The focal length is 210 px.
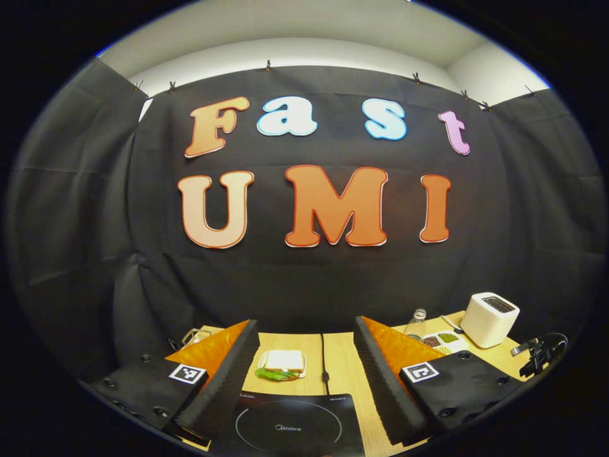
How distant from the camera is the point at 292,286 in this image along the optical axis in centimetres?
68.3

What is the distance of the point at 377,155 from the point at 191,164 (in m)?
0.67

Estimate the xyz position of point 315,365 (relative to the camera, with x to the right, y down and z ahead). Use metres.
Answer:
(0.033, 0.445, 0.458)

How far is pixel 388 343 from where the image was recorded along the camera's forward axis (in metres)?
0.10

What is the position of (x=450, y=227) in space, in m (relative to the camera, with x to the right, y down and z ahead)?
(0.570, -0.005, 0.643)

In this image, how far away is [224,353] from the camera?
8.6 cm

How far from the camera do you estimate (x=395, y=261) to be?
67.6 cm

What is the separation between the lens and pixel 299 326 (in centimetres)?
69.7

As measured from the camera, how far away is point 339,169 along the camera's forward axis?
2.027 feet

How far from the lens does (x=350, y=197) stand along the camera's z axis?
627 millimetres

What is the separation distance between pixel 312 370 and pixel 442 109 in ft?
3.88

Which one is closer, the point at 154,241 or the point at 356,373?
the point at 356,373

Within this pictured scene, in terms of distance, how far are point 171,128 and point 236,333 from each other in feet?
3.00

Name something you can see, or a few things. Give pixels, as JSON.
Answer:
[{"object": "cooktop", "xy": [290, 428]}, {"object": "pot handle", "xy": [541, 355]}]

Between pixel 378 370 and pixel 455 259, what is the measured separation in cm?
83.3

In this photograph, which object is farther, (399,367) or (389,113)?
(389,113)

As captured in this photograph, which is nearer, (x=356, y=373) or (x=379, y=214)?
(x=356, y=373)

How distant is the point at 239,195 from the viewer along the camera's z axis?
2.091 ft
